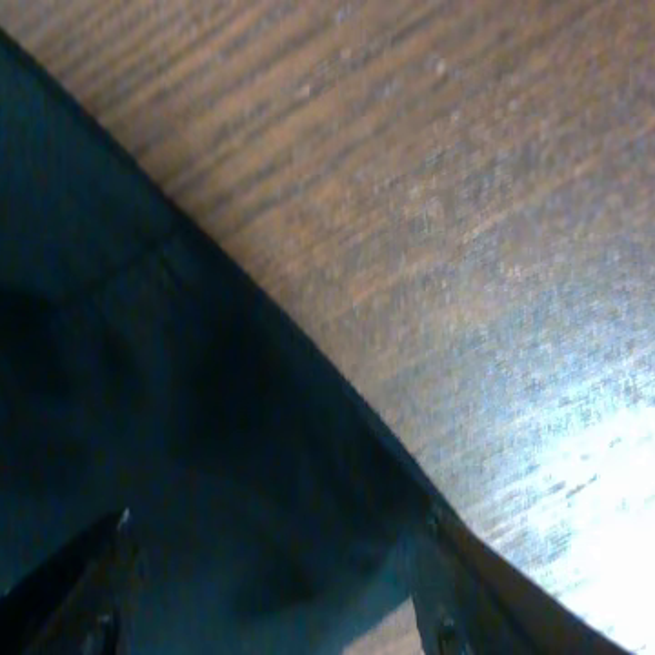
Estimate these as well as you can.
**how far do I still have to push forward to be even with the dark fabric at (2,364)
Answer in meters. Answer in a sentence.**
The gripper's remaining advance to be level with the dark fabric at (2,364) is 0.028 m.

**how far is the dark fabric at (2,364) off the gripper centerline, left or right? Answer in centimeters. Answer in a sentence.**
The sideways correction needed to align the end effector with the dark fabric at (2,364) is 5.2 cm left.

